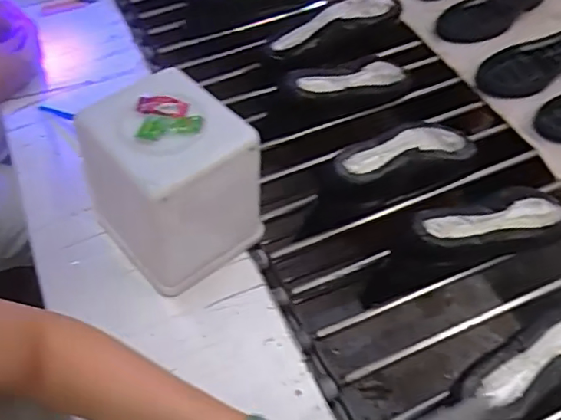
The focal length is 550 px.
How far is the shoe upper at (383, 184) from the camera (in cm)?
70.8
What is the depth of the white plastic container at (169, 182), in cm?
59.0
